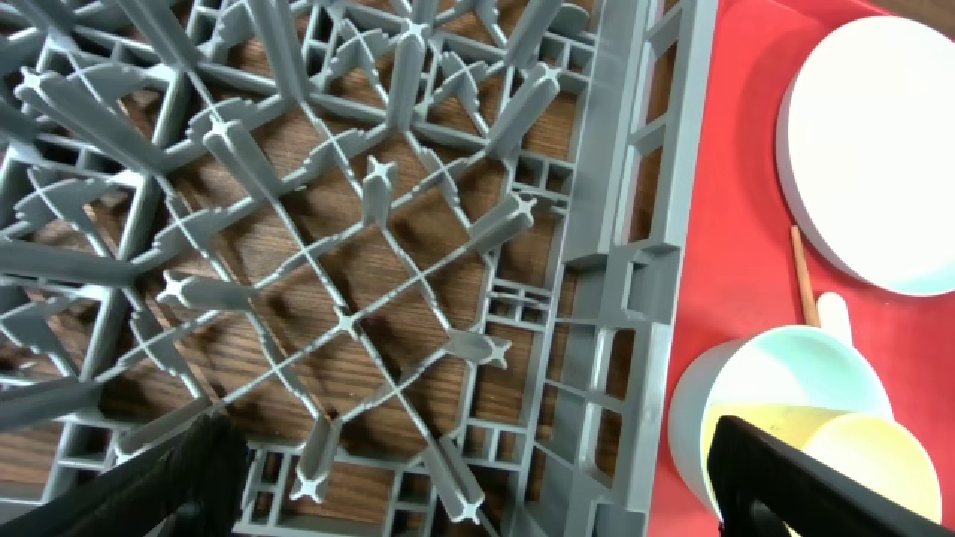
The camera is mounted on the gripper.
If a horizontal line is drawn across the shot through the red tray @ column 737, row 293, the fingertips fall below it.
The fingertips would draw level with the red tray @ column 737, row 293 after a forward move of 18.9 centimeters.
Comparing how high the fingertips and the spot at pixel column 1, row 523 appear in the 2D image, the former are higher.
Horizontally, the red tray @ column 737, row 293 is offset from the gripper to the right.
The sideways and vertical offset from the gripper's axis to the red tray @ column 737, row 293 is 15.9 centimeters right and 7.0 centimeters down.
